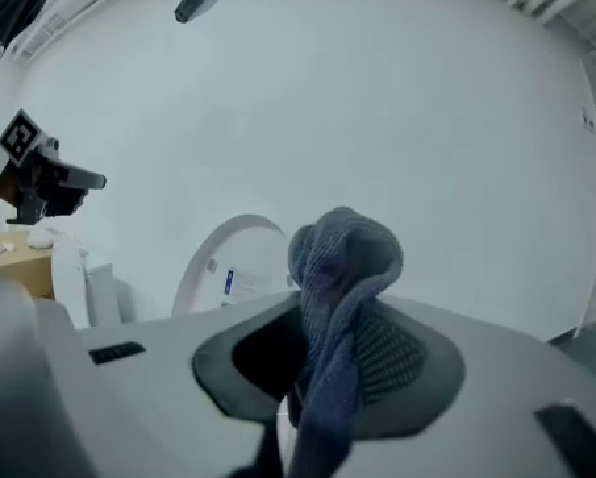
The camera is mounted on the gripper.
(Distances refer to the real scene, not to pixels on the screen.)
the point at (466, 100) → the point at (446, 95) length: 3.7 inches
the point at (178, 278) depth value: 28.1 inches
the point at (273, 229) depth estimate: 24.3 inches
the point at (466, 100) depth from viewpoint: 18.4 inches
the point at (425, 181) depth value: 21.8 inches
the point at (178, 278) / the point at (273, 229) distance: 16.6 inches
